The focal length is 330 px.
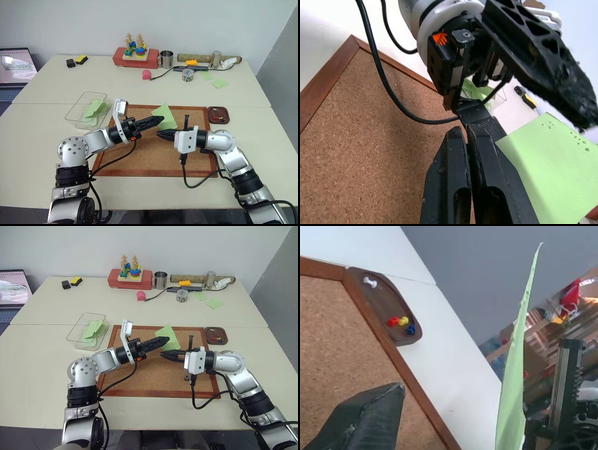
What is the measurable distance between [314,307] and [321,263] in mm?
56

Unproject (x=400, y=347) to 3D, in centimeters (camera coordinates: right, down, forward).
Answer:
(-4.9, 1.1, 35.1)

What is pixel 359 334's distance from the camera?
0.929ft

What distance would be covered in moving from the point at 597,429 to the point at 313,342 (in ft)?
0.605

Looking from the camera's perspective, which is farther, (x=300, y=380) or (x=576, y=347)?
(x=300, y=380)

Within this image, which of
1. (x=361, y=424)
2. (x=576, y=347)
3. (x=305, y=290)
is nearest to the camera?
(x=361, y=424)

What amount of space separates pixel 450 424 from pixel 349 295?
15.8 centimetres

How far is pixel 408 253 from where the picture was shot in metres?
0.592

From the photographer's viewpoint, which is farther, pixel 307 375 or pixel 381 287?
pixel 381 287

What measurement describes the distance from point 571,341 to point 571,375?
16 millimetres

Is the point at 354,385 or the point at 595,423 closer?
the point at 595,423

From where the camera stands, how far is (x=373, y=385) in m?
0.254

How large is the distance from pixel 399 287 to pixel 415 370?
0.515ft

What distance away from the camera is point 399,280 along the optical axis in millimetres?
480

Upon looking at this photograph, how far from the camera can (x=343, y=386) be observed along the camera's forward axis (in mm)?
227

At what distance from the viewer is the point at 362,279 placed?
0.353 m

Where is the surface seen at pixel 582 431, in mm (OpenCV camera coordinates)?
(59, 42, 139)

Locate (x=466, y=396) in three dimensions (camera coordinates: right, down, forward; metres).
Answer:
(0.023, 0.076, 0.424)

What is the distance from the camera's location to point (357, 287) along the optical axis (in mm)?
323

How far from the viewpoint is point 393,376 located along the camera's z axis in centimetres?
28.7

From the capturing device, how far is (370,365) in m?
0.267

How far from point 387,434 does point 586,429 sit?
98 mm

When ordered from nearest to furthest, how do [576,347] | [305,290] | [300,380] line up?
1. [576,347]
2. [300,380]
3. [305,290]
